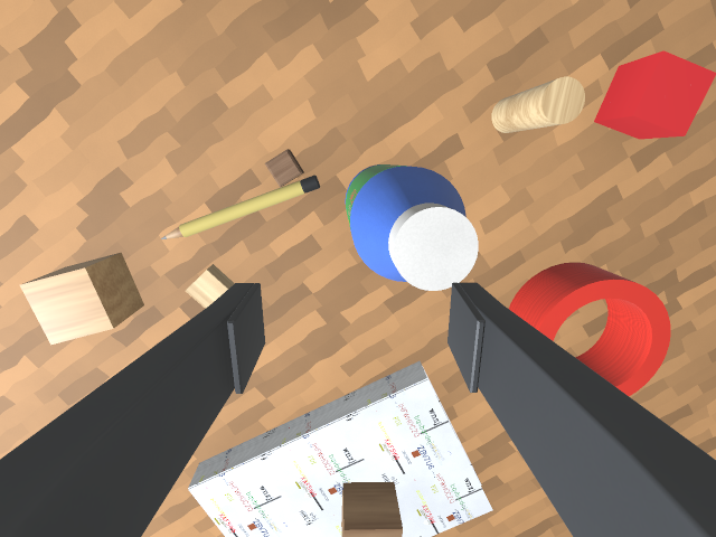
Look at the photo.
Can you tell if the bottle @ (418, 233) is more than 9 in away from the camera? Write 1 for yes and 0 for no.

0

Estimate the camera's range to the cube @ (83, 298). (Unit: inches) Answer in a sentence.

The camera is separated from the cube @ (83, 298) by 10.1 in.

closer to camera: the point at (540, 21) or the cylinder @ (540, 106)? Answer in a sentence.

Of the cylinder @ (540, 106) and the point at (540, 21), the one nearer the lens is the cylinder @ (540, 106).

